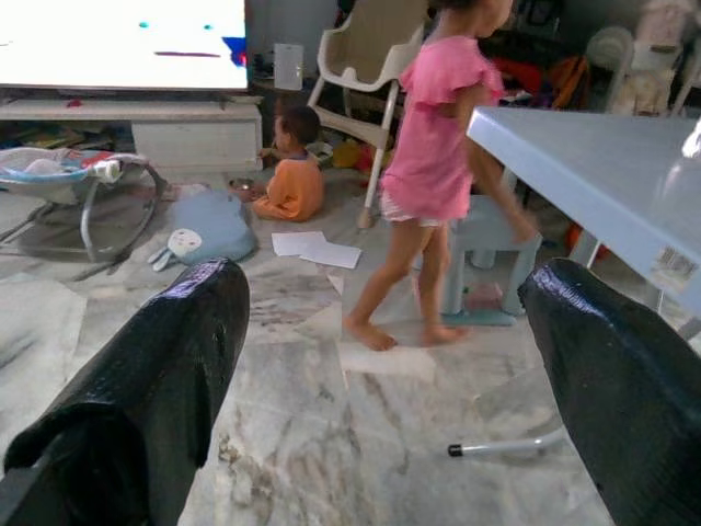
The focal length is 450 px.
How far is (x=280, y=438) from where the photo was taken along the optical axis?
1011 mm

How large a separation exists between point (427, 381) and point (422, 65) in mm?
779

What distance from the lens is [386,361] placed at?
4.053ft

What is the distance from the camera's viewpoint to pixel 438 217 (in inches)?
39.67

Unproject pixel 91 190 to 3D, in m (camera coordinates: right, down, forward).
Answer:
(-0.792, -0.206, 1.365)

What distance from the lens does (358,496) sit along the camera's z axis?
91.8cm

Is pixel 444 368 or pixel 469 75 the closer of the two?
pixel 469 75

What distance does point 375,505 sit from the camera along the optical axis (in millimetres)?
907

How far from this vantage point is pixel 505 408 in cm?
113.9

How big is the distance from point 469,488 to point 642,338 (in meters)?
1.034

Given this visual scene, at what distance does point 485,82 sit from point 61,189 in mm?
1194

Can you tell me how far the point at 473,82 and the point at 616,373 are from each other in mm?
858

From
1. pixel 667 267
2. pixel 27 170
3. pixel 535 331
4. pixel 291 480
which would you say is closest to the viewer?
pixel 535 331

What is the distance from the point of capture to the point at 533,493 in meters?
0.959

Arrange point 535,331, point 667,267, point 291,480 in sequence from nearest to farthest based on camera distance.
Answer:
1. point 535,331
2. point 667,267
3. point 291,480

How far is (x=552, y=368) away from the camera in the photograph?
0.089 metres

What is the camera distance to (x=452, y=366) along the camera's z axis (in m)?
1.239

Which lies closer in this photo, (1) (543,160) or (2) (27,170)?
(1) (543,160)

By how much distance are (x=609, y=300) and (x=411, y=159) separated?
90.7 cm

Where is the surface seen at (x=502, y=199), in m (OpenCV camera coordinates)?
(0.308, -0.115, 0.896)

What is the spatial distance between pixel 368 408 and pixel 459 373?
0.288 metres

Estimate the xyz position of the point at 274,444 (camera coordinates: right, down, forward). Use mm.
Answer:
(-168, 420, 997)

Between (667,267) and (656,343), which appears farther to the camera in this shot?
(667,267)
